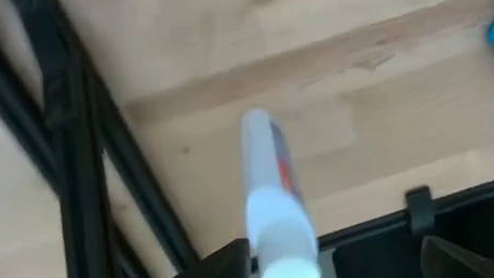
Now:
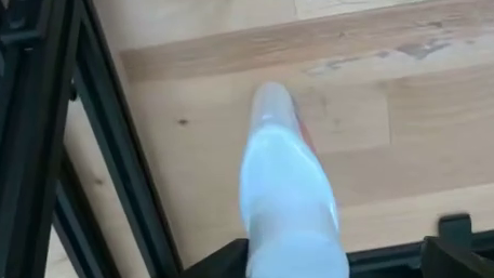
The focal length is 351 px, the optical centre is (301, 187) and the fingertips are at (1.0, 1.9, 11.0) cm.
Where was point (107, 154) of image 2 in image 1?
[131, 187]
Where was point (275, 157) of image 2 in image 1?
[267, 205]
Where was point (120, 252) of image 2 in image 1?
[149, 259]
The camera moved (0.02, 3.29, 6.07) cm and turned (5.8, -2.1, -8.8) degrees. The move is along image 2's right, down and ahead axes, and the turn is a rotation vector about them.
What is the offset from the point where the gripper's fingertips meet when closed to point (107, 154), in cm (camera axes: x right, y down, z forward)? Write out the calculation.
Match in image 1: (131, 187)
Lens distortion: small
Corrected for the turn = (131, 187) rotated by (-5.8, 2.1, 8.8) degrees = (146, 198)
Shift in y = 198 - 154 = 44 px
Pixels from centre = 198 - 187 = 11 px
Depth = (focal length · move down - pixels from centre · move ahead) / shift = (351 · 3.29 - 11 · 6.07) / 44 = (1154.79 - 66.77) / 44 = 1088.02 / 44 = 24.7 cm
Right of the camera = (x - centre x) · depth / focal length = (107 - 301) · 24.7 / 351 = -13.7 cm
Down from the camera = (y - centre y) · depth / focal length = (154 - 187) · 24.7 / 351 = -2.3 cm
From the fingertips = (right, down, depth) - fingertips = (-13.7, -2.3, 24.7) - (1.0, 1.9, 11.0) = (-14.7, -4.2, 13.7) cm
If I closed now, would that point be between the fingertips? no
